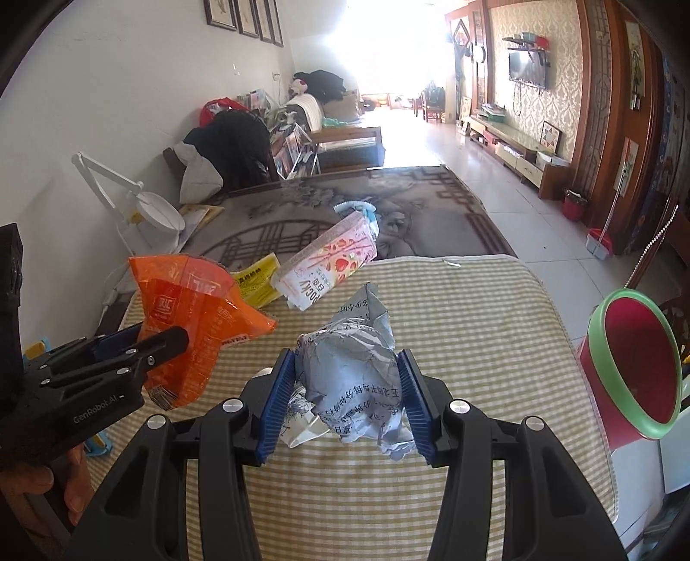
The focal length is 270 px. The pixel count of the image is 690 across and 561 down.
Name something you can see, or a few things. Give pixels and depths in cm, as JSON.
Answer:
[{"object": "checked cloth", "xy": [475, 345], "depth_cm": 29.6}, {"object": "pink Pocky box", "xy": [328, 263], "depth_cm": 36.8}]

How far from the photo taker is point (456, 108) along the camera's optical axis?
143.66 inches

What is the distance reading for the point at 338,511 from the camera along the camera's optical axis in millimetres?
192

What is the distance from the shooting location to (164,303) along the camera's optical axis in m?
0.146

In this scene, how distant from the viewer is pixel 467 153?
272.1 cm

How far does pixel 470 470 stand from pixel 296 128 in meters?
1.911

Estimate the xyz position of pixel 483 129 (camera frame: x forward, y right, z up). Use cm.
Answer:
(262.8, 179.6, 209.8)

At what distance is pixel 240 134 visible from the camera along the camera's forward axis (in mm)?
749

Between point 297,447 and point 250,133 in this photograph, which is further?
point 250,133

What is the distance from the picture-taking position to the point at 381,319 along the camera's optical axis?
14.7 centimetres

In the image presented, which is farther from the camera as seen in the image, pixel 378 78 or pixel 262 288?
pixel 378 78

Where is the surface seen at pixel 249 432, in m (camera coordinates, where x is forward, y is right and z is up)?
(0.068, -0.028, -0.042)

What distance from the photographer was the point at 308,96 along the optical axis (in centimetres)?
215.5

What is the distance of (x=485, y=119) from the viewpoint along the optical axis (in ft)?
8.709

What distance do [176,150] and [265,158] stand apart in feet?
1.133

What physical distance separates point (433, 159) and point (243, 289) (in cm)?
292.6

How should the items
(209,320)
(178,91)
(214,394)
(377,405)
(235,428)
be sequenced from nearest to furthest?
(235,428) < (377,405) < (209,320) < (214,394) < (178,91)

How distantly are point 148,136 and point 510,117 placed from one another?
3761mm
